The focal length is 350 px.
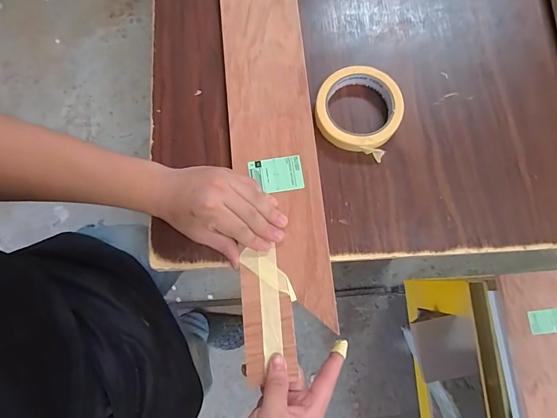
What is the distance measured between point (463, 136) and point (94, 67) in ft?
5.20

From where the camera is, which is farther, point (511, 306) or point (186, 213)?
point (511, 306)

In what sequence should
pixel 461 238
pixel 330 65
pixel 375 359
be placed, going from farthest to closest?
1. pixel 375 359
2. pixel 330 65
3. pixel 461 238

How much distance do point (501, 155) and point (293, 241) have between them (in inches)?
10.67

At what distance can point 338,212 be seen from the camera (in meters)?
0.41

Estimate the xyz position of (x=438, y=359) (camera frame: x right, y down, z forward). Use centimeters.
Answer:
(41.1, 38.6, 90.0)

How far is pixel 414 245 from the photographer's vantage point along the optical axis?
39.8 cm

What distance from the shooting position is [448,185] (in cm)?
41.0

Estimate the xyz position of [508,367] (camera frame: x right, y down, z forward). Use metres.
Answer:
(0.413, 0.285, 0.631)

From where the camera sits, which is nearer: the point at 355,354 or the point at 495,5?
the point at 495,5

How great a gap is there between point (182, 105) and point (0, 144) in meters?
0.20

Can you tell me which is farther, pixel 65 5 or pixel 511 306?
pixel 65 5

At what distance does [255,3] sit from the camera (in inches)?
17.25

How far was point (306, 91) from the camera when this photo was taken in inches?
16.49

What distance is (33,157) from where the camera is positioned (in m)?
0.31

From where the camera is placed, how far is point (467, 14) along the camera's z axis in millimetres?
470

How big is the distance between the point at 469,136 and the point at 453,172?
51 millimetres

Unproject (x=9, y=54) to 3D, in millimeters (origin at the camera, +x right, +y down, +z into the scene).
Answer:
(-1205, -693, 1574)

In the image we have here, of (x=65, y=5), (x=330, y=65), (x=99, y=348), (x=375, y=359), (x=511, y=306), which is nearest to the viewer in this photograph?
(x=99, y=348)

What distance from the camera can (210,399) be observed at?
1.23 metres

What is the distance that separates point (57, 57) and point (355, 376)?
70.69 inches

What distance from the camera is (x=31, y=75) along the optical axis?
1545mm

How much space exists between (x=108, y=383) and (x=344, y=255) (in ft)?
0.89
